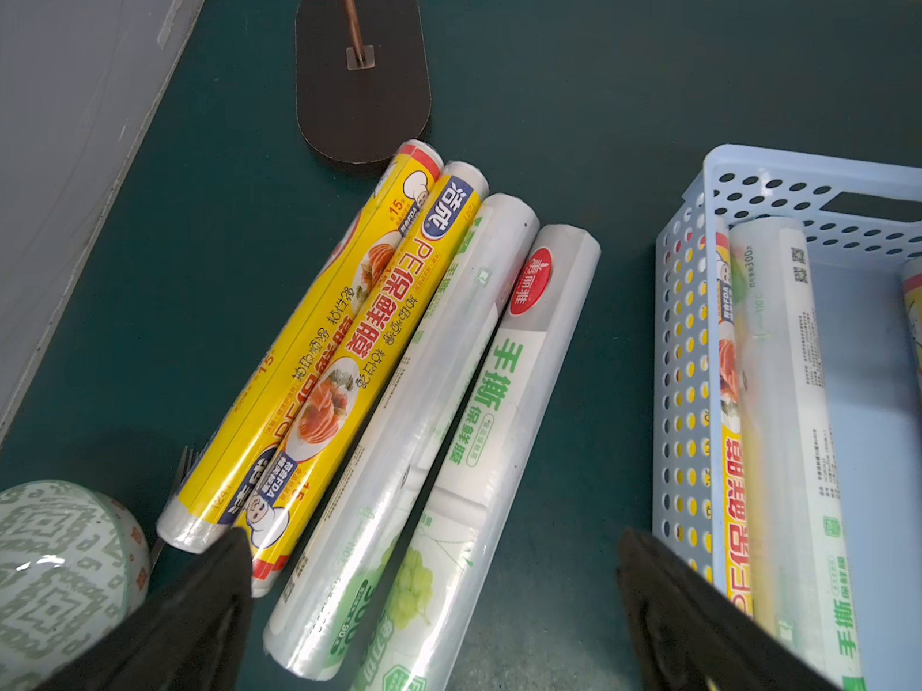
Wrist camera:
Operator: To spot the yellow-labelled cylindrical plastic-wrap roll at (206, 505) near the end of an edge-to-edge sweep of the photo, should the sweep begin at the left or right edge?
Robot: Right.
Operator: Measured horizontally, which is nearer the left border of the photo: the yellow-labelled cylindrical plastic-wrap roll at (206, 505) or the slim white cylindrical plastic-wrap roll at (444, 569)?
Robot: The yellow-labelled cylindrical plastic-wrap roll.
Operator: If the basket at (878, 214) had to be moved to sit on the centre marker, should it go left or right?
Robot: Left.
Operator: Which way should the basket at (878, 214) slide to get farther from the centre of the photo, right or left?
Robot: Right.
